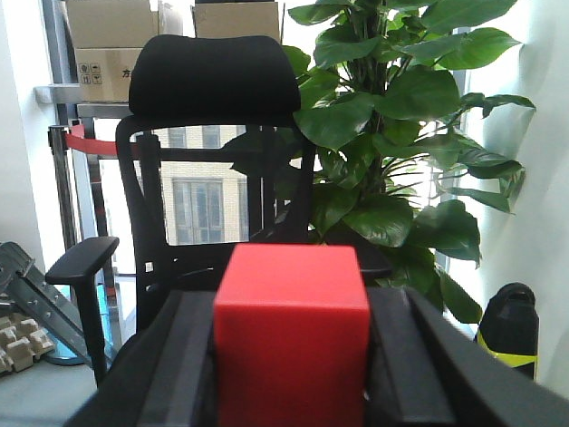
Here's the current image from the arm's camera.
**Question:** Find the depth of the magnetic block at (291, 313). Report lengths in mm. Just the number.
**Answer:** 84

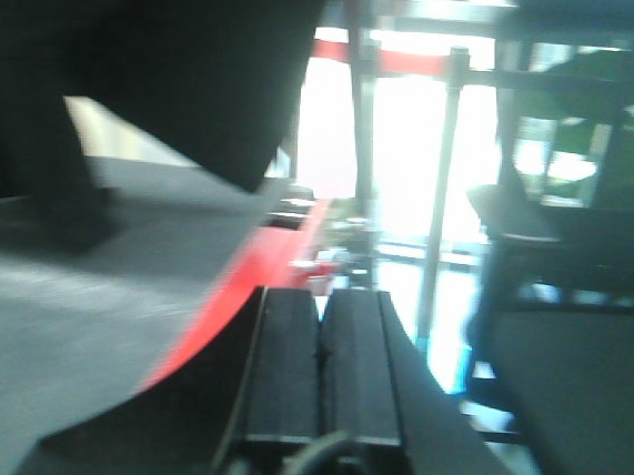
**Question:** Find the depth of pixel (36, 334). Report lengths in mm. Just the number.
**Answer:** 317

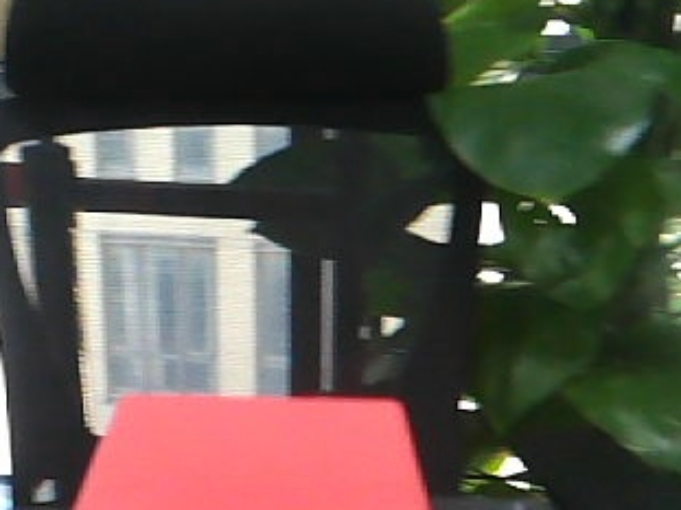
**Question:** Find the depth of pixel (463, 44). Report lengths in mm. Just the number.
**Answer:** 1073

